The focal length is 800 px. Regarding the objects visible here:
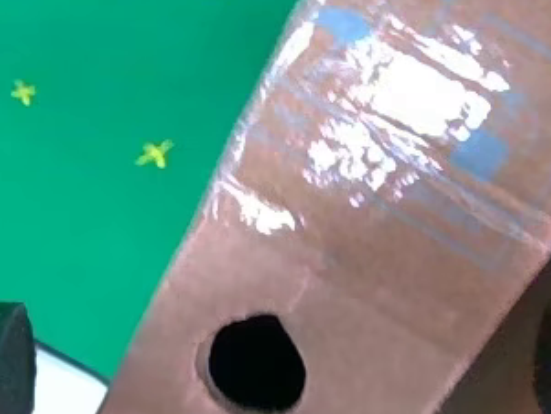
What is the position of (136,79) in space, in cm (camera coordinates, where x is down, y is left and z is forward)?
(-5.8, 6.5, 37.4)

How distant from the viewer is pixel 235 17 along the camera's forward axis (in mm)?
356

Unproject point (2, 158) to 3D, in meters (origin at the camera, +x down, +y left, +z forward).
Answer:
(-0.024, 0.138, 0.400)

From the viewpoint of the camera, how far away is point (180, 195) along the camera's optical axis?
38.8 cm

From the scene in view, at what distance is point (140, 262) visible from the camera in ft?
1.33

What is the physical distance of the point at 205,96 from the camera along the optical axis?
0.37m

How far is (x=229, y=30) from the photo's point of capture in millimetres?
358

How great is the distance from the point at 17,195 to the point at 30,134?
0.03m

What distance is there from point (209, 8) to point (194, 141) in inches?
2.39

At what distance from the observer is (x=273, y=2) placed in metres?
0.35

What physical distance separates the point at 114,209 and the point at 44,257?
0.164 feet

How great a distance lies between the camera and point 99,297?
41.5 centimetres

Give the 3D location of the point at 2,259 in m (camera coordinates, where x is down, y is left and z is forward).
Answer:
(0.028, 0.146, 0.418)

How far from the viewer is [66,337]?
1.402ft

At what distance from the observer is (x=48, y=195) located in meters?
0.40
